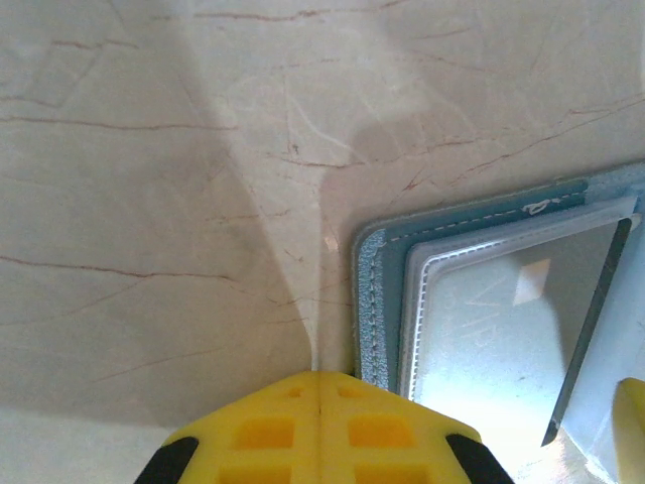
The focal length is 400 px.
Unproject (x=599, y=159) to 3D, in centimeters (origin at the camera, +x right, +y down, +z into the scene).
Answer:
(6.7, -2.0, 9.3)

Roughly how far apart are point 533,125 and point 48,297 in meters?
0.10

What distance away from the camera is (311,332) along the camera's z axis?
86 mm

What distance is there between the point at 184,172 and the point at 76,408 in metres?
0.05

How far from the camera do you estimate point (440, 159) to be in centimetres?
7.7

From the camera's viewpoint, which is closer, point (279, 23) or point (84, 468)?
point (279, 23)

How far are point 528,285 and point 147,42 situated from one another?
91mm

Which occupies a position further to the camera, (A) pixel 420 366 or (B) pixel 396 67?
(A) pixel 420 366

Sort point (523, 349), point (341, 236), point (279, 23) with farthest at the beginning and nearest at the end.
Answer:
point (523, 349) → point (341, 236) → point (279, 23)

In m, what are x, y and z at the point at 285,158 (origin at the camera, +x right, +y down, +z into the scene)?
(-0.005, -0.014, 0.066)

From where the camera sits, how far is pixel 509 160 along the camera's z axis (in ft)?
0.27

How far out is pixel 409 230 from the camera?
77mm

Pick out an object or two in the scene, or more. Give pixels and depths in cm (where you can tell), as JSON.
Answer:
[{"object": "credit cards", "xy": [524, 323], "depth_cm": 9.9}, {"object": "clear pocket", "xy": [423, 292]}]

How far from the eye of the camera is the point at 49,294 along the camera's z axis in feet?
0.20

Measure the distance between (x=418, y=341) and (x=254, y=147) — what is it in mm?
54

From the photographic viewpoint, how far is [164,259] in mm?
67

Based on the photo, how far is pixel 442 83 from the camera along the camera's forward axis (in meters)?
0.07

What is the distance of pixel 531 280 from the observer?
9.2 centimetres
